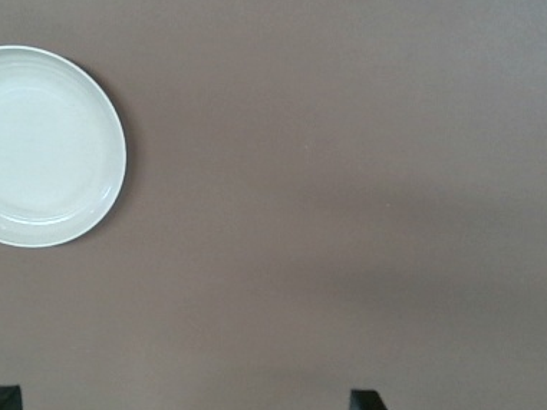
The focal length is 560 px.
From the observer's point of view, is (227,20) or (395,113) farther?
(395,113)

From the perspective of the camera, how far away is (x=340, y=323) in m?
0.635

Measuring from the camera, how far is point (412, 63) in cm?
55.6

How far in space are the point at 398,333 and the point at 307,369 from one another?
0.364 feet

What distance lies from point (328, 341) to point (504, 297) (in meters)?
0.204

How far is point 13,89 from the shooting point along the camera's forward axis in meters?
0.519

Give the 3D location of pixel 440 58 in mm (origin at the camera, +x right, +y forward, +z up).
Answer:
(162, 557, 145)

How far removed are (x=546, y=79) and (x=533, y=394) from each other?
1.227 ft

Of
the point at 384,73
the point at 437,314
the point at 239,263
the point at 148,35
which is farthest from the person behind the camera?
the point at 437,314

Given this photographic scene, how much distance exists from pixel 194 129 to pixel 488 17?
1.002 feet

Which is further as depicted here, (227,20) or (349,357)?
(349,357)

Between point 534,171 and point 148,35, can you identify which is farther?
point 534,171

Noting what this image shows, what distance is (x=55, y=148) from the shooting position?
541 millimetres

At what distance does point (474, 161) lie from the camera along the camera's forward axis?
59.3 centimetres

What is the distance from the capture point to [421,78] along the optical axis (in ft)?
1.842

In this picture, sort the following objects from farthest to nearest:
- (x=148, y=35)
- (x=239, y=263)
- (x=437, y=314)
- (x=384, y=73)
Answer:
(x=437, y=314) → (x=239, y=263) → (x=384, y=73) → (x=148, y=35)

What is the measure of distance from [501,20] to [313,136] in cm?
21.1

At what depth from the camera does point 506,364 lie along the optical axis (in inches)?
26.49

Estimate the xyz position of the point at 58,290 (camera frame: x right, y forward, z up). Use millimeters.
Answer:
(-236, 591, -94)

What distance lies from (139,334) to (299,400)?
20.4 centimetres

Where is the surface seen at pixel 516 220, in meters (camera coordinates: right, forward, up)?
(0.260, 0.618, -0.016)

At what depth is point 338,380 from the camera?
0.657 m

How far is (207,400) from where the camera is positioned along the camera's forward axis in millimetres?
649
